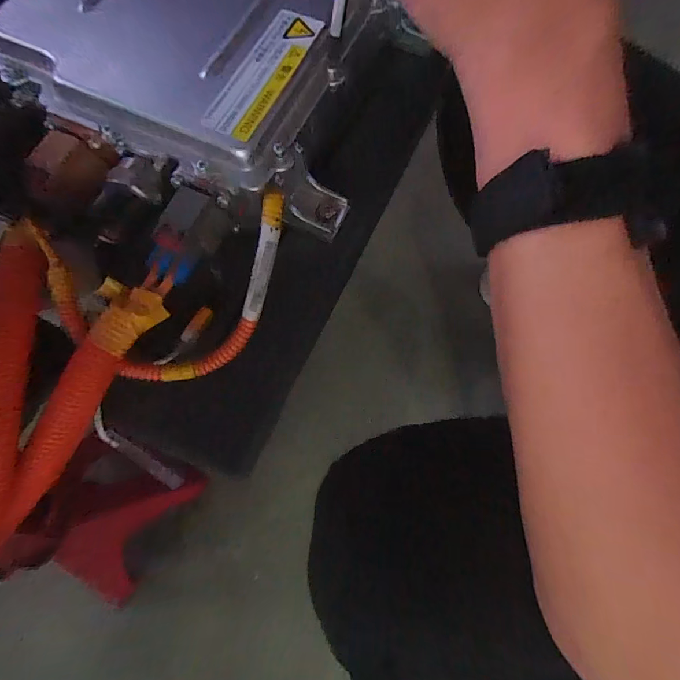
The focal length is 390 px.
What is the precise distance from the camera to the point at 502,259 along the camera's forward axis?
157 millimetres

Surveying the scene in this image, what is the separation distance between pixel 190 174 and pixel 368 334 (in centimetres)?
45.2

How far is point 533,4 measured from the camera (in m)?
0.140

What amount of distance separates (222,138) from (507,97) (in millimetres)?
139

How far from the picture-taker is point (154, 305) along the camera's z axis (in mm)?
214

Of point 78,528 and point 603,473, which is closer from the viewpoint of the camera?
point 603,473

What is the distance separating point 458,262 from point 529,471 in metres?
0.498

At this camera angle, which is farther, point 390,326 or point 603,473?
point 390,326

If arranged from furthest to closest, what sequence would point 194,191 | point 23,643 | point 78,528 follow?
point 23,643 > point 78,528 > point 194,191

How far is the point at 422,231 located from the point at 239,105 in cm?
43.5

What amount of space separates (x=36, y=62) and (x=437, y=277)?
1.738 feet

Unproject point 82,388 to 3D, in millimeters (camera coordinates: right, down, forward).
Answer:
(-139, 26, 211)

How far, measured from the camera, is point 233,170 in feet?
0.704

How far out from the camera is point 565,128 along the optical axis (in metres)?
0.139

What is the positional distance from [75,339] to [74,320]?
0.010m

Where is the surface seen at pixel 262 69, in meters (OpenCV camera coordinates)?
(-0.044, -0.154, 0.222)

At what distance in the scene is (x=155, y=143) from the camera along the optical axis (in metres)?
0.218

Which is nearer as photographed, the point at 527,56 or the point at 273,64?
the point at 527,56

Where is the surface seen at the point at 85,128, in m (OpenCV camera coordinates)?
(-0.145, -0.120, 0.222)

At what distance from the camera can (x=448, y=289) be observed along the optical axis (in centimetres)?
63.6

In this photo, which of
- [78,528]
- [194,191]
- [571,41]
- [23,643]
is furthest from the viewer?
[23,643]

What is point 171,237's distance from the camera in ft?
0.688

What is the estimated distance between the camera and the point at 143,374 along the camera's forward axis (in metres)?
0.229
